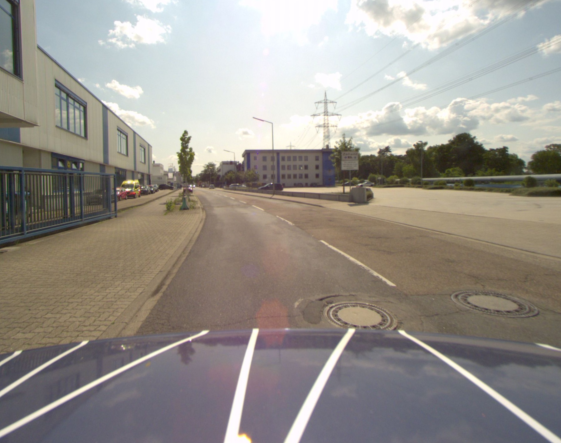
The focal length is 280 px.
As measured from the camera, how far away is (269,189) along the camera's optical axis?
3613cm

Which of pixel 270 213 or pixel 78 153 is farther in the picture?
pixel 78 153

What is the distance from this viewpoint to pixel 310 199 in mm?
21485

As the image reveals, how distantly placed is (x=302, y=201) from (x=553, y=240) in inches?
554

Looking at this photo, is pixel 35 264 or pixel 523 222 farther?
pixel 523 222

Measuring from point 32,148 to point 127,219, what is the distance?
909 cm

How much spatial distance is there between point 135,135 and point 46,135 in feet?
96.2

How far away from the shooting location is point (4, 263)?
578cm

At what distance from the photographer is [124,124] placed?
36604mm

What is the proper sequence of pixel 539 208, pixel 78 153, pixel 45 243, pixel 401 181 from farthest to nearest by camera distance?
pixel 401 181, pixel 78 153, pixel 539 208, pixel 45 243

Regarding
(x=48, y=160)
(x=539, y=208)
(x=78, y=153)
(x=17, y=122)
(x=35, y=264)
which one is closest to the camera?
(x=35, y=264)

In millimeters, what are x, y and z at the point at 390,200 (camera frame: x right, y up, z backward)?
(7392, 1544, -20158)

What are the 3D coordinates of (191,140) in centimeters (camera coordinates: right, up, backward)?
(-827, 749, -2496)

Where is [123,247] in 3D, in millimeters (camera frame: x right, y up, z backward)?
(-4245, -705, -7424)

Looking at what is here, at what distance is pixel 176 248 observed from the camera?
300 inches

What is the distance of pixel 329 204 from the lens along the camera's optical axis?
57.4 ft

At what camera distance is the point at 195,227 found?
11.2m

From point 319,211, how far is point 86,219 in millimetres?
10439

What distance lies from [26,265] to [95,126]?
2592cm

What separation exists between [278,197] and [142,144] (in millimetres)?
36846

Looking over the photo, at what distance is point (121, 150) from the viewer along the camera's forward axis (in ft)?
118

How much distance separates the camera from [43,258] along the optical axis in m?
6.23

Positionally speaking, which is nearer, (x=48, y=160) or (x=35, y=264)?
(x=35, y=264)
